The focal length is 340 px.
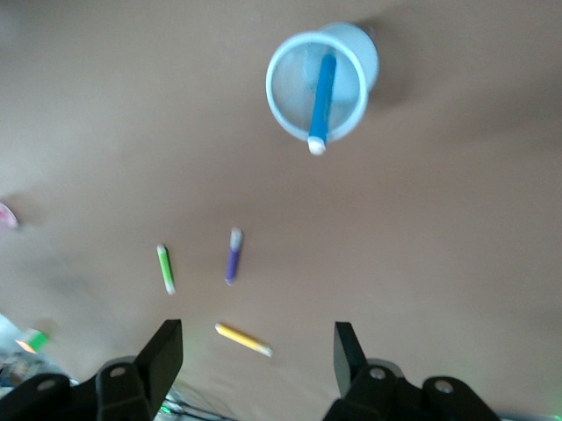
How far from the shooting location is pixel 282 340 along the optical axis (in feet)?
2.33

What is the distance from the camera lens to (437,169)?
1.261ft

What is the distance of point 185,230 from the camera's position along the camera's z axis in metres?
0.62

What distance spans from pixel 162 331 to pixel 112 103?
0.48 meters

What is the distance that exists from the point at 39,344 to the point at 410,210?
5.052 ft

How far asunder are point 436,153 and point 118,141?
1.560 ft

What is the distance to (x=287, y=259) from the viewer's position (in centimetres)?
56.2

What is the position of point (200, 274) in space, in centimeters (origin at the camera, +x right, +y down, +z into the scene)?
(-16.6, 12.5, 68.2)

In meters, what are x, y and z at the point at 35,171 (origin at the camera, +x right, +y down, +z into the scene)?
(-0.512, -0.084, 0.696)

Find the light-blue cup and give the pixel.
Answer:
(318, 83)

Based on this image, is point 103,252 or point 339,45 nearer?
point 339,45

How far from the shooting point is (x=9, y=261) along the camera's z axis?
104.1 centimetres

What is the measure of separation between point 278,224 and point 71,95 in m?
0.39

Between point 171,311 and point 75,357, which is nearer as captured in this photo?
point 171,311

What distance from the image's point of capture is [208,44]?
40.2 cm

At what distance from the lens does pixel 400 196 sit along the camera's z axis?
42.1cm

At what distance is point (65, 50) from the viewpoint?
19.15 inches

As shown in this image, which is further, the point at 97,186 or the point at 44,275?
the point at 44,275
